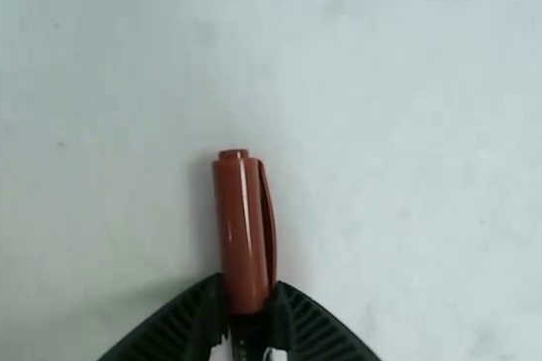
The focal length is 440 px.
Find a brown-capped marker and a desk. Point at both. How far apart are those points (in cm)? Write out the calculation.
Brown-capped marker: pixel (245, 222), depth ≈ 12.1 cm
Desk: pixel (411, 132), depth ≈ 14.5 cm
Offset across the image ≈ 6.1 cm
Depth offset = 14.5 − 12.1 = 2.4 cm
Total distance = √(offset across the image² + depth offset²) = √(6.1² + 2.4²) = 6.6 cm
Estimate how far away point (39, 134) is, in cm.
13.6
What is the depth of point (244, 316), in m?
0.128
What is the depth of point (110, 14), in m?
0.134
